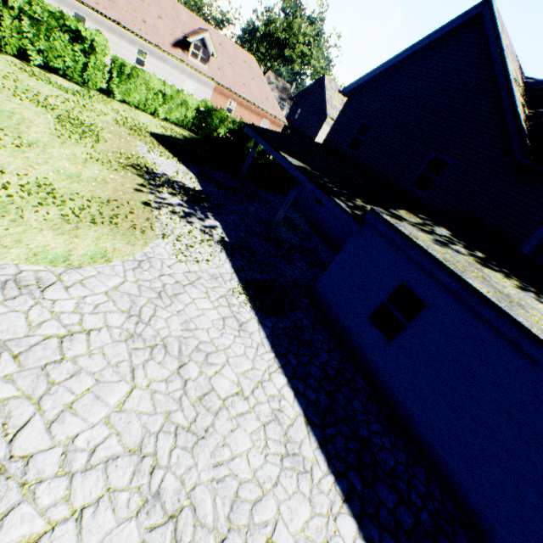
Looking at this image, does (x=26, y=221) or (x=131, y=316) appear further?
(x=26, y=221)

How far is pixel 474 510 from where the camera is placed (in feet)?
17.5

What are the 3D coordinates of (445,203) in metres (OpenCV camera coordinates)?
(7.11, -2.78, 11.07)

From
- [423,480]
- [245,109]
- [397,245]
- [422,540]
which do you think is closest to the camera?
[422,540]

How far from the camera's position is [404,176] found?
1262cm

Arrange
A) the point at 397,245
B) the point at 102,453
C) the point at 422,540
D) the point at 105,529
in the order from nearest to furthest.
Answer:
the point at 105,529, the point at 102,453, the point at 422,540, the point at 397,245

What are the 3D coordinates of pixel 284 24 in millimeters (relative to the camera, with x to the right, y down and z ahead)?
(2236, -42045, 46156)

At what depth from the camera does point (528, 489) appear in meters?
4.80

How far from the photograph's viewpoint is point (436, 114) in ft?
38.7

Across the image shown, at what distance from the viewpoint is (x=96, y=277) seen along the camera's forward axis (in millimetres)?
5547

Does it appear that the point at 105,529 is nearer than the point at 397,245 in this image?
Yes

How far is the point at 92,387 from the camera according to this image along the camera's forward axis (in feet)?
13.0

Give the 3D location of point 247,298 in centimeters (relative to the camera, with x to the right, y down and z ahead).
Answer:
(-67, 74, 747)

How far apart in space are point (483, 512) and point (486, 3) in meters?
16.3

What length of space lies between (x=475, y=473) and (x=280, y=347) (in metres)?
4.58

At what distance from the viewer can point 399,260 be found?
716 cm

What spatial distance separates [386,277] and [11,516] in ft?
25.4

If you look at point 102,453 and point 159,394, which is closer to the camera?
point 102,453

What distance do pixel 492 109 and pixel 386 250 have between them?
8.01 meters

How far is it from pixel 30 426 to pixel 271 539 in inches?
134

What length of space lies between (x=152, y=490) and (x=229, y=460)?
111 centimetres

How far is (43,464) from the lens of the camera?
10.2ft

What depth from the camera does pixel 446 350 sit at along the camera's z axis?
605 centimetres
